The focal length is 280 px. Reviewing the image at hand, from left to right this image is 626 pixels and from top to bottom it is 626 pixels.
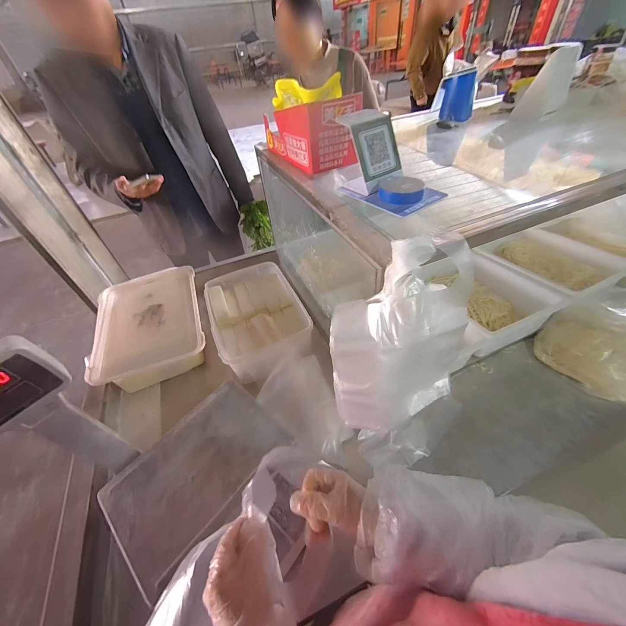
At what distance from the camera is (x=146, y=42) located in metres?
0.897

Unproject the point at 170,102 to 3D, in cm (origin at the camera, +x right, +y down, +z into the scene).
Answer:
(-49.7, -73.6, 97.0)

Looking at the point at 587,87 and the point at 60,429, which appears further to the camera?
the point at 587,87

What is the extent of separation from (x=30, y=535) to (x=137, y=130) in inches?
70.63

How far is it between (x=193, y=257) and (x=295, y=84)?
951mm

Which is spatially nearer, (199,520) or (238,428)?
(199,520)

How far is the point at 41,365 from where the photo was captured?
391mm

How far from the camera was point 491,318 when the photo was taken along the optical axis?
2.588 feet

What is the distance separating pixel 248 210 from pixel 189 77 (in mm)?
500

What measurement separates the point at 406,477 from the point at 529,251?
3.384 feet

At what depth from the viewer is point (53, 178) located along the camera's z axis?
0.816m

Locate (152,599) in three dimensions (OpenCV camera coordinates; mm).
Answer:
(-232, 414, 402)

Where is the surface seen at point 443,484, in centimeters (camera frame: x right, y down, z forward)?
(14.8, 19.5, 31.5)

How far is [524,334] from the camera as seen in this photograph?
77.1cm

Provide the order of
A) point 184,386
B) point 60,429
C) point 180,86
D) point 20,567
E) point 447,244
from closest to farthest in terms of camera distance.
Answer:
point 447,244
point 60,429
point 184,386
point 180,86
point 20,567

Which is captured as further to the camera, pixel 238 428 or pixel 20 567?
pixel 20 567

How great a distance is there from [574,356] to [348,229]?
27.65 inches

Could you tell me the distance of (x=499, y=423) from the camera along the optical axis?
65.8 centimetres

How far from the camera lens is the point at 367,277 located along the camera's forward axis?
0.457 meters

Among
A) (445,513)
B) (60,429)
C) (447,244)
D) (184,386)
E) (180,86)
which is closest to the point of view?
(445,513)

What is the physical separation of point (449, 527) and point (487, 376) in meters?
0.554

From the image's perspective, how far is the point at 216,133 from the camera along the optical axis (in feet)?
3.862

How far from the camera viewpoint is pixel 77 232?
91.0cm
